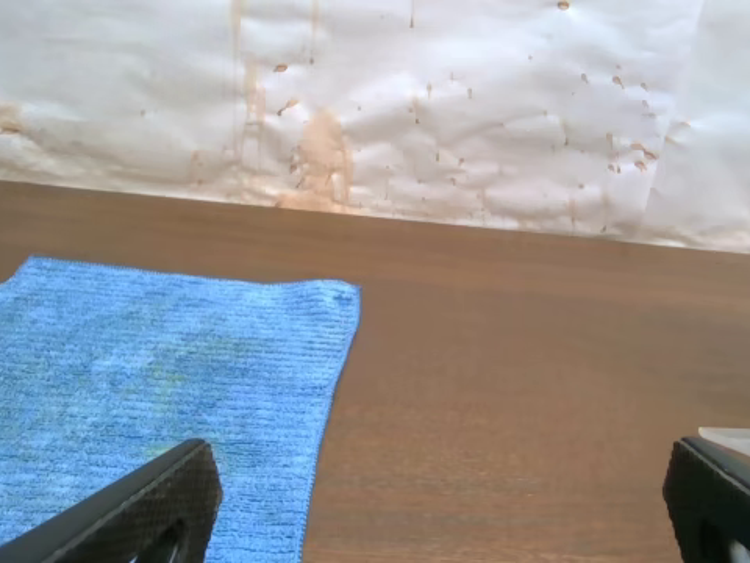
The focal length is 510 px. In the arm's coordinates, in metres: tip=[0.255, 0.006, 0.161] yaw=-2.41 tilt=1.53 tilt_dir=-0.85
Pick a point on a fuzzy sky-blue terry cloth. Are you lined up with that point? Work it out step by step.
Fuzzy sky-blue terry cloth: pixel (108, 362)
Where the gripper would land if lowered vertically: below the picture
Gap right in the picture ≈ -0.220 m
Gap up in the picture ≈ 0.197 m
Picture right, in the arm's axes = (cos(yaw), sin(yaw)) = (cos(-2.41), sin(-2.41)) = (-0.744, -0.668)
Picture up, in the arm's axes = (-sin(yaw), cos(yaw)) = (0.668, -0.744)
Move = gap right × picture right + gap up × picture up = -0.220 × (-0.744, -0.668) + 0.197 × (0.668, -0.744) = (0.295, 0.000) m
New position = tip + move = (0.255, 0.006) + (0.295, 0.000) = (0.550, 0.006) m
Length of the move = √(0.295² + 0.000²) = 0.295 m
Lined up (within 0.02 m)? 0.295 ≥ 0.02, so no
